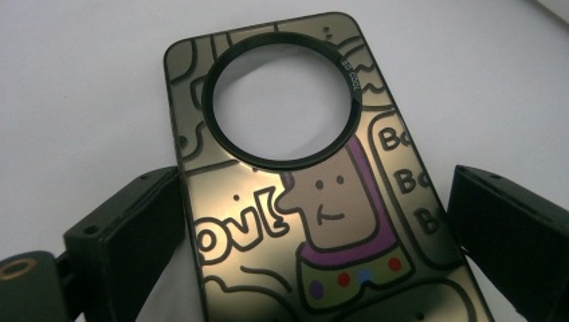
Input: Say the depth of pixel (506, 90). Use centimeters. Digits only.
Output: 12.1
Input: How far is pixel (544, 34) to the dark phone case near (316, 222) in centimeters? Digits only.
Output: 13.9
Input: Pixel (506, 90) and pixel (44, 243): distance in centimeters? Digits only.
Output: 18.3
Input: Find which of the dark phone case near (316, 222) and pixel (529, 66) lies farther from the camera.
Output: pixel (529, 66)
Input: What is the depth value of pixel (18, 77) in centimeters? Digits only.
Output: 11.8
